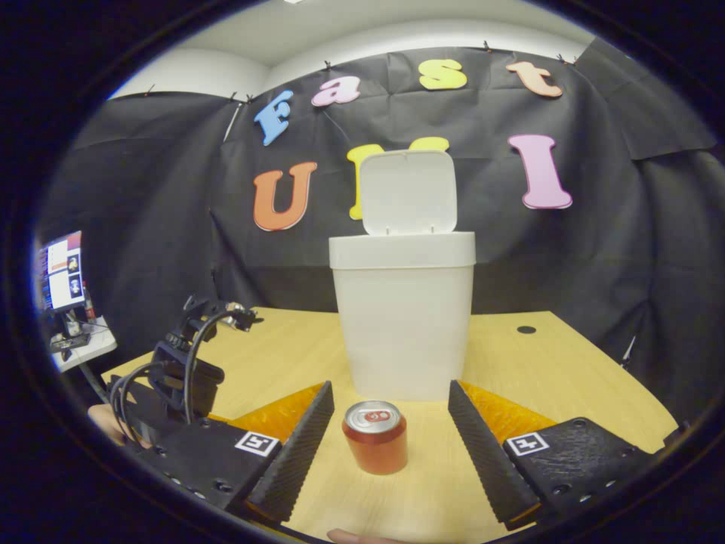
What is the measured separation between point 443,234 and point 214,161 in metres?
1.281

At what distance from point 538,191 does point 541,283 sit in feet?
1.082

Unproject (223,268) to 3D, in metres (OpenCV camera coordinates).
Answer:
(-0.668, -0.024, 1.019)

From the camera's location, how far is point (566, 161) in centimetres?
46.7

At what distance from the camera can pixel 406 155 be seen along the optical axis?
1.411 ft

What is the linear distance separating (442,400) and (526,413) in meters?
0.308

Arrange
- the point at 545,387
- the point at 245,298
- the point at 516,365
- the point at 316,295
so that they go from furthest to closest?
the point at 245,298, the point at 316,295, the point at 516,365, the point at 545,387

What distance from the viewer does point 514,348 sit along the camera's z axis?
45.2cm

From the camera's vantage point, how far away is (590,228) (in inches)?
18.88

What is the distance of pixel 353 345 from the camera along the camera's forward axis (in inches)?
13.97

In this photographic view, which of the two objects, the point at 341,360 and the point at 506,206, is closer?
the point at 341,360

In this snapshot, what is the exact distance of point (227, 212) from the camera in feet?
3.209

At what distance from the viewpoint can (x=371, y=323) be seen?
333mm

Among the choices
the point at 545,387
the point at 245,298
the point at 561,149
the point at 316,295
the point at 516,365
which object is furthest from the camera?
the point at 245,298

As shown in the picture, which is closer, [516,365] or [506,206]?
[516,365]

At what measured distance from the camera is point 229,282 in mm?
1029

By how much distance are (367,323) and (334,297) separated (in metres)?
0.540

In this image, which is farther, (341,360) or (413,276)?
(341,360)

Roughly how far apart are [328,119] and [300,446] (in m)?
1.104

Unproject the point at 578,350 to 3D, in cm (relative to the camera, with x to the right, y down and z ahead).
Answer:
(48.4, 20.3, 35.2)

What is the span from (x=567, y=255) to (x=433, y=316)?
0.597 meters

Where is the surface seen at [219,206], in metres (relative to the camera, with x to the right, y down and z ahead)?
(-0.706, -0.359, 0.983)

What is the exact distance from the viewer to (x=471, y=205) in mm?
657
